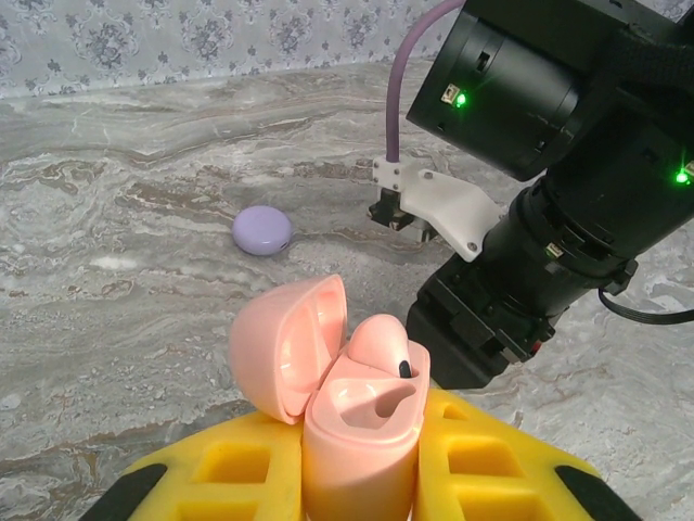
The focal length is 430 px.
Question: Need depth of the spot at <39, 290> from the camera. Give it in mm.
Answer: 302 millimetres

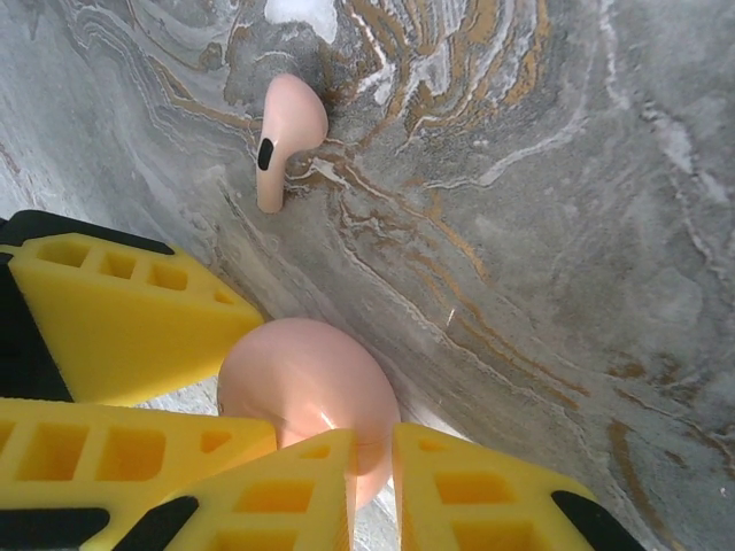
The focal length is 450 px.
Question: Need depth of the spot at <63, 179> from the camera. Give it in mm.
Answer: 181 millimetres

